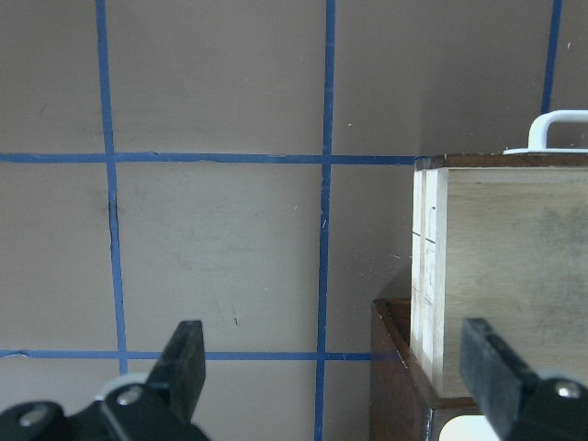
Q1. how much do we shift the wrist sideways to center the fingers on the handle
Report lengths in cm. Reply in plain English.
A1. 16.8cm to the right or so.

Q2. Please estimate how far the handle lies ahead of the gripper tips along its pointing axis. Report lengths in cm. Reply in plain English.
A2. 19.6cm along the approach axis.

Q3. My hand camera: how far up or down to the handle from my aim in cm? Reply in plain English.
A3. Target offset 6.8cm up.

